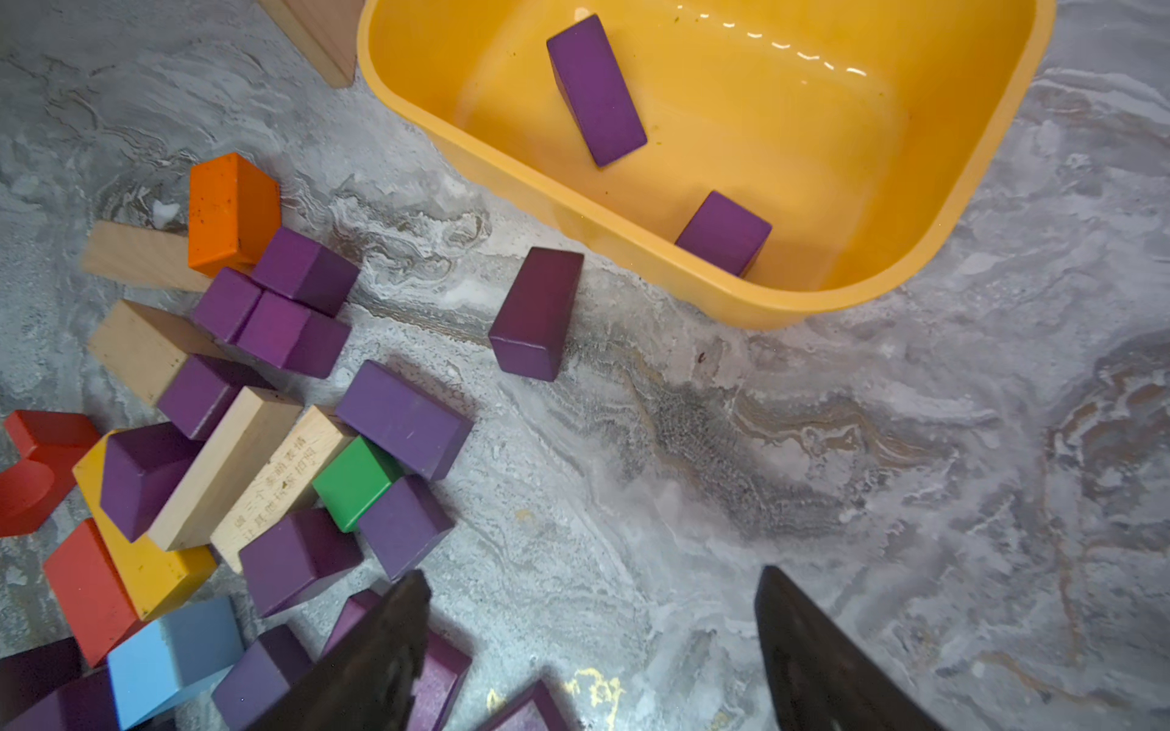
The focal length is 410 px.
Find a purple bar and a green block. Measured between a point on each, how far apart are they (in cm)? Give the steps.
Purple bar: at (530, 328), depth ≈ 18.7 cm
Green block: at (359, 476), depth ≈ 19.2 cm
Offset across the image ≈ 10.3 cm
Depth offset = 19.2 − 18.7 = 0.5 cm
Straight-line distance = √(offset across the image² + depth offset²) = √(10.3² + 0.5²) = 10.3 cm
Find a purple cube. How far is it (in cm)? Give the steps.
Location: (587, 72)
Edge pixels: (567, 103), (624, 80)
Span in pixels = √((624 − 567)² + (103 − 80)²) = 61 px
Actual span ≈ 3.1 cm
Distance from the camera = focal length × actual span / span in pixels = 410 × 3.1 / 61 = 20.8 cm
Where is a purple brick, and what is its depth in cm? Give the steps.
Location: (396, 415)
Edge pixels: (349, 386), (457, 455)
Span in pixels = √((457 − 349)² + (455 − 386)²) = 128 px
Actual span ≈ 6.3 cm
Distance from the camera = focal length × actual span / span in pixels = 410 × 6.3 / 128 = 20.2 cm
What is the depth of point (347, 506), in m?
0.19
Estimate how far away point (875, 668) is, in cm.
6.8
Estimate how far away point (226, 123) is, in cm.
27.3
